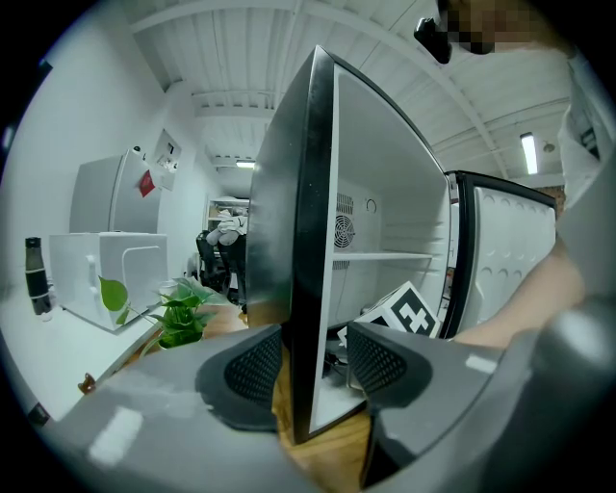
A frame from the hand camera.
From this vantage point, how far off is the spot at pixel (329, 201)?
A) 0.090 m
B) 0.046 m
A)

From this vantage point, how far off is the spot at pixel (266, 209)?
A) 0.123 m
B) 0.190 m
A)

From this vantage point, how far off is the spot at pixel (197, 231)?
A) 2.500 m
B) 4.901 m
A)

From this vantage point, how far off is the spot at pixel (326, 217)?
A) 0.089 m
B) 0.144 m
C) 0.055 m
A)

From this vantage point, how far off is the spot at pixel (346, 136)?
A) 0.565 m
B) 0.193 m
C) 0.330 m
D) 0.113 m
B)

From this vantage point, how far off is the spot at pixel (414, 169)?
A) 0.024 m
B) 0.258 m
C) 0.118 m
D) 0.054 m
B)

